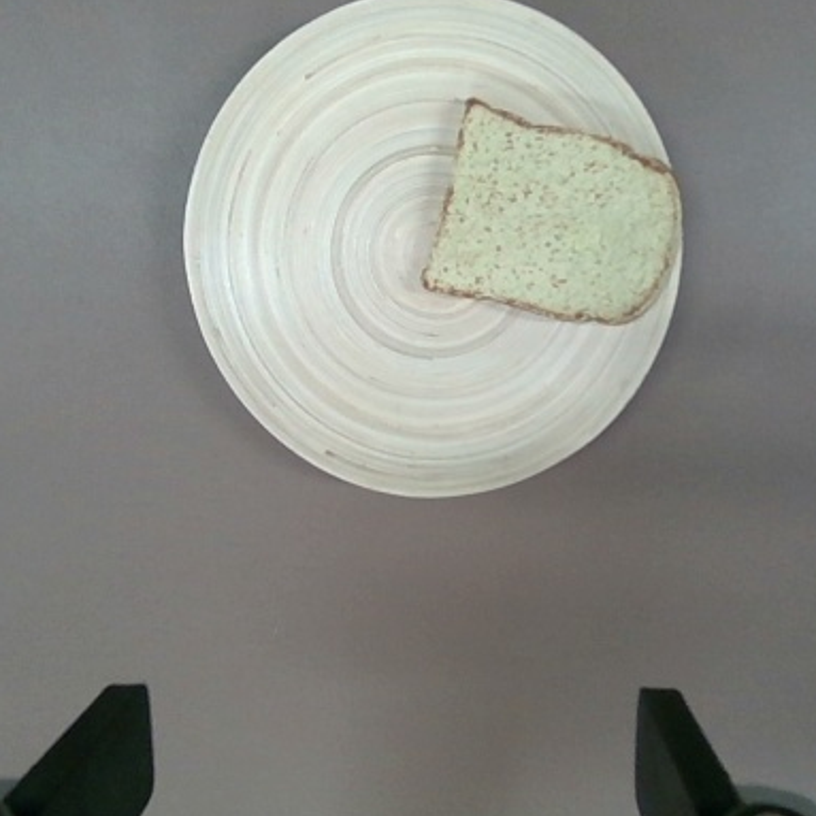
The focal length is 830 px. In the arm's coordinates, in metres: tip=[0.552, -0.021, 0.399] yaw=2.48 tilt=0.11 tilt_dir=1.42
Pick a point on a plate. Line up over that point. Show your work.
Plate: at (412, 393)
Where the gripper would land: (398, 414)
Offset right in the picture ≈ 0.009 m
Offset up in the picture ≈ 0.013 m
Picture right, in the arm's axes = (cos(yaw), sin(yaw)) = (cos(2.48), sin(2.48)) = (-0.789, 0.614)
Picture up, in the arm's axes = (-sin(yaw), cos(yaw)) = (-0.614, -0.789)
Move = offset right × picture right + offset up × picture up = 0.009 × (-0.789, 0.614) + 0.013 × (-0.614, -0.789) = (-0.015, -0.005) m
Target = tip + move = (0.552, -0.021) + (-0.015, -0.005) = (0.537, -0.026) m
Distance to move = √((-0.015)² + (-0.005)²) = 0.016 m
Lined up to begin with (within 0.02 m)? 0.016 < 0.02, so yes
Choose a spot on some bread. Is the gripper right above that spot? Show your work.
Bread: at (559, 224)
Where the gripper would land: (398, 414)
Offset right in the picture ≈ 0.100 m
Offset up in the picture ≈ 0.117 m
Picture right, in the arm's axes = (cos(yaw), sin(yaw)) = (cos(2.48), sin(2.48)) = (-0.789, 0.614)
Picture up, in the arm's axes = (-sin(yaw), cos(yaw)) = (-0.614, -0.789)
Move = offset right × picture right + offset up × picture up = 0.100 × (-0.789, 0.614) + 0.117 × (-0.614, -0.789) = (-0.151, -0.031) m
Target = tip + move = (0.552, -0.021) + (-0.151, -0.031) = (0.401, -0.052) m
Distance to move = √((-0.151)² + (-0.031)²) = 0.154 m
Lined up (within 0.02 m)? 0.154 ≥ 0.02, so no
